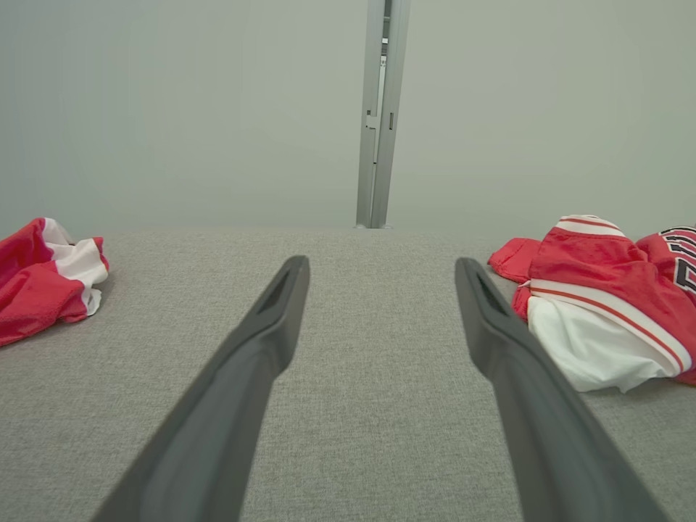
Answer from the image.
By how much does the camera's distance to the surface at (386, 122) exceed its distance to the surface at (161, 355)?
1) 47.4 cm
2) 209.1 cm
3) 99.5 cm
1)

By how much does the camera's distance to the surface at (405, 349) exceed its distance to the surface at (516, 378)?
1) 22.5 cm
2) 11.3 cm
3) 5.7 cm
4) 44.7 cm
1)

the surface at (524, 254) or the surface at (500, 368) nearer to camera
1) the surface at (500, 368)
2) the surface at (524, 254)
1)

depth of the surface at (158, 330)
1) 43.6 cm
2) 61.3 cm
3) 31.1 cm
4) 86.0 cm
3)

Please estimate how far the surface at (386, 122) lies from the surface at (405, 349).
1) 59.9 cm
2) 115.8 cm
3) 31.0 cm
1)

